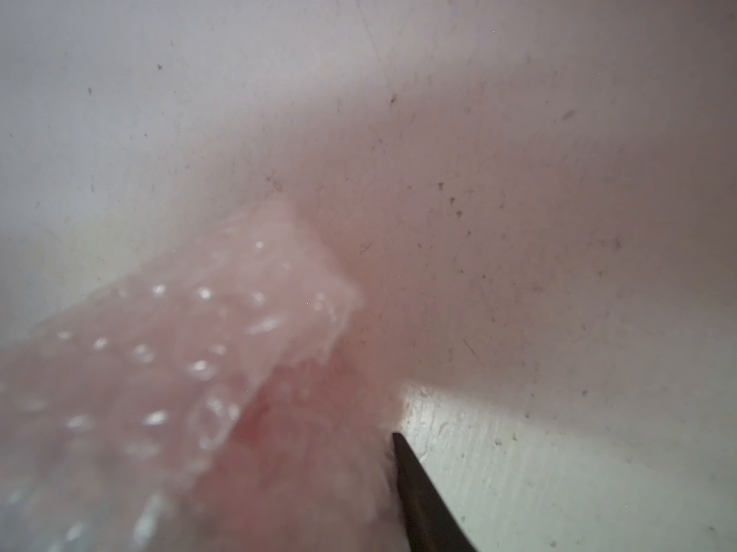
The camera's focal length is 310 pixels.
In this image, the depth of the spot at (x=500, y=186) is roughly 11.5 centimeters.
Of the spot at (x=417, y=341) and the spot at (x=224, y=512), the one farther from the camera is the spot at (x=417, y=341).
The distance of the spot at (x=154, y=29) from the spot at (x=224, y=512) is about 16.0 centimeters.
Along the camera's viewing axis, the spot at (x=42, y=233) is 13.2 centimeters out.
